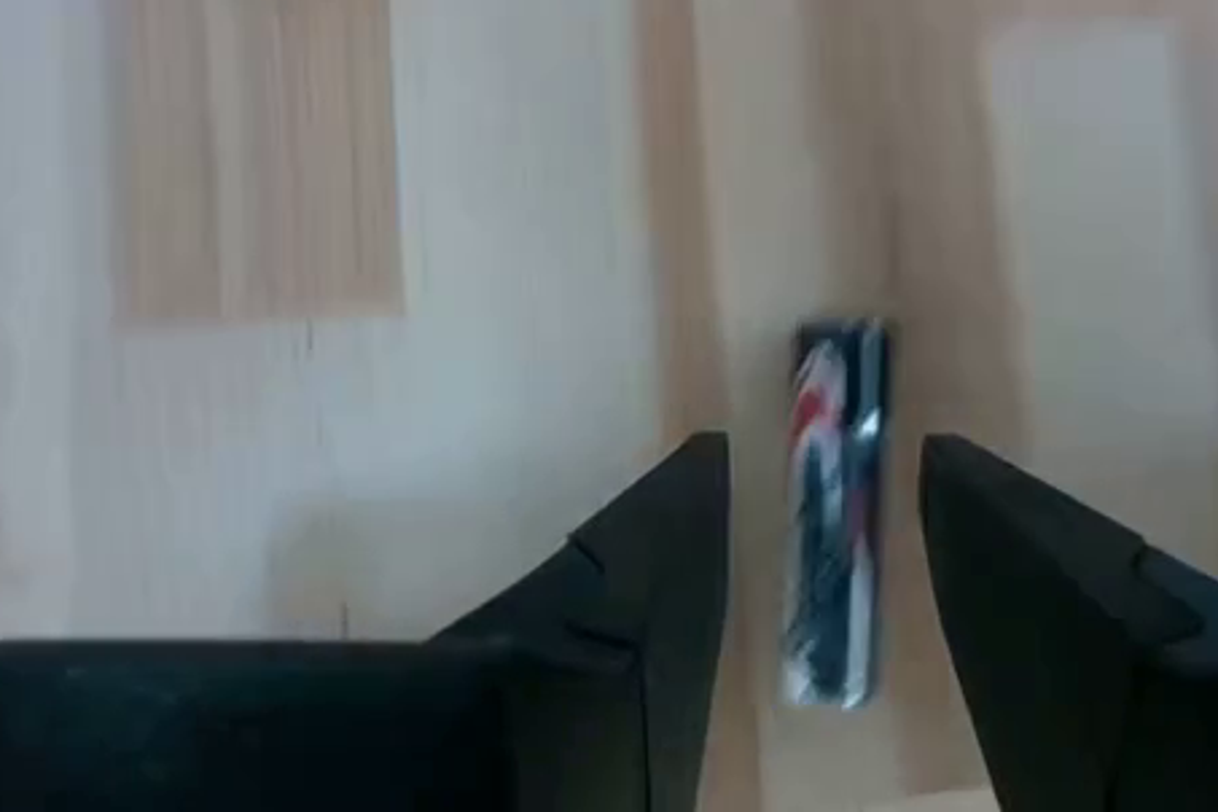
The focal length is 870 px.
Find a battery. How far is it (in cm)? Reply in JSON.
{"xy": [837, 426], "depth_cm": 11.6}
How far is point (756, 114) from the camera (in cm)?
12.6
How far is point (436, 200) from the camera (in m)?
0.12
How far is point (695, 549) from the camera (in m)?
0.08
